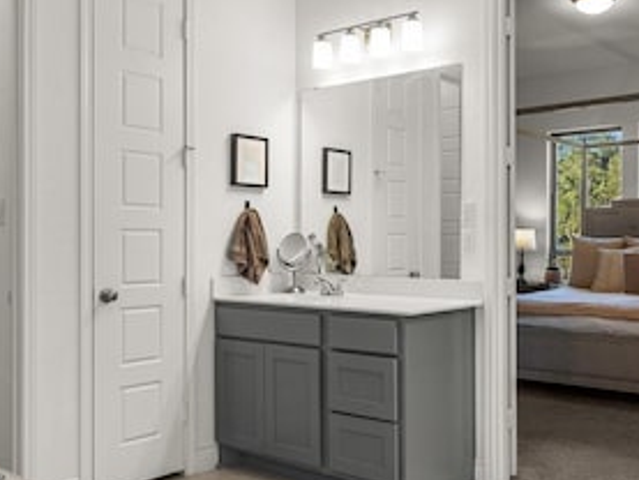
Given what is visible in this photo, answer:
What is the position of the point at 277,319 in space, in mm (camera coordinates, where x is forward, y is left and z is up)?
(3360, 171, -363)

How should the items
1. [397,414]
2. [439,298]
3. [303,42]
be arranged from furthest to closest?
1. [303,42]
2. [439,298]
3. [397,414]

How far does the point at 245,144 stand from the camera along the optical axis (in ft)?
12.4

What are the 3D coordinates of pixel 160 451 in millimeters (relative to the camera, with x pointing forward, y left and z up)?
(3479, 706, -972)

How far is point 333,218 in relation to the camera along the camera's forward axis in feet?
12.6

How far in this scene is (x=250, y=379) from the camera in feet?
11.4

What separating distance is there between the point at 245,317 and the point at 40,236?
3.08 feet

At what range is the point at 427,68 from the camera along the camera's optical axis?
11.2 feet

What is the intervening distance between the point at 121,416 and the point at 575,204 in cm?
546

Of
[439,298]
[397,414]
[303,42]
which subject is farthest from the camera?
[303,42]

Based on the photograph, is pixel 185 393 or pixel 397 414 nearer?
pixel 397 414

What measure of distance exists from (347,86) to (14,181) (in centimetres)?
160

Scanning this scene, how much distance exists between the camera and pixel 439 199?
3.36 meters

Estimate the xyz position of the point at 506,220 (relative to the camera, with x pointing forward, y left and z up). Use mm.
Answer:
(3198, -857, 90)

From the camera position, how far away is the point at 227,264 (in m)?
3.75

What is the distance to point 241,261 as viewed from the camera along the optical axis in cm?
372

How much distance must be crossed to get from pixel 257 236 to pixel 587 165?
4.69 meters

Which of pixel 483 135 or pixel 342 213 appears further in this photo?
pixel 342 213

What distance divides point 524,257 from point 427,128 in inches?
168

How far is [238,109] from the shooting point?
12.4 ft

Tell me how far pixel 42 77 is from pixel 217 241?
41.8 inches

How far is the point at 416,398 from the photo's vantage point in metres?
2.87

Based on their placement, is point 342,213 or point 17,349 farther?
point 342,213
